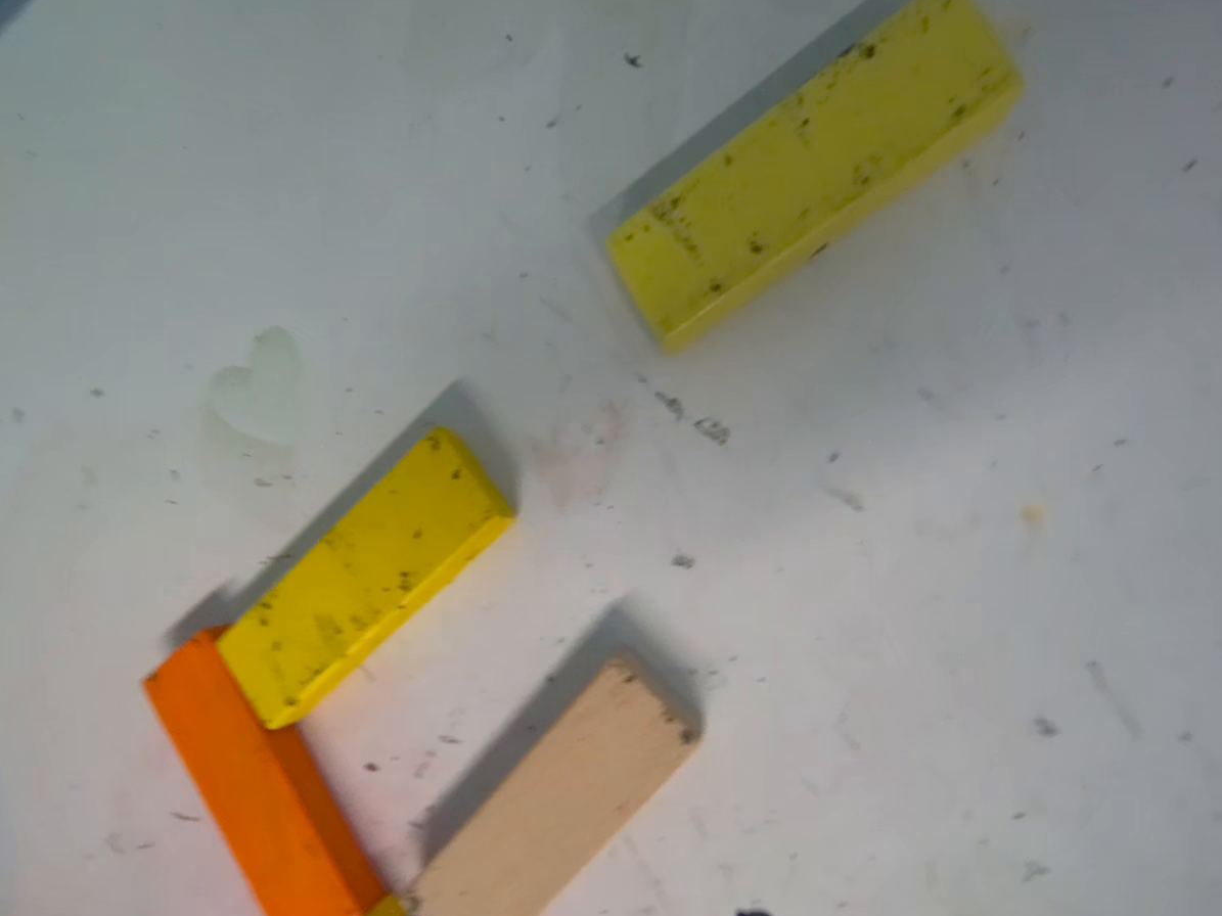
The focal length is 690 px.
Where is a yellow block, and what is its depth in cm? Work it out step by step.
Location: (920, 88)
Edge pixels: (770, 109), (856, 222)
Size in the image = sqrt((856 - 770)^2 + (222 - 109)^2) = 142 px
Real size: about 3.2 cm
Depth = focal length * real size / size in the image = 690 * 3.2 / 142 = 15.5 cm
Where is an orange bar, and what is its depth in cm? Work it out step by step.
Location: (253, 770)
Edge pixels: (214, 817), (313, 761)
Size in the image = sqrt((313 - 214)^2 + (817 - 761)^2) = 114 px
Real size: about 3.3 cm
Depth = focal length * real size / size in the image = 690 * 3.3 / 114 = 20.0 cm
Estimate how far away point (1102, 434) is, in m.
0.158
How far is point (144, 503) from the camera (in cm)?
23.1
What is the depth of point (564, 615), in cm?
19.2
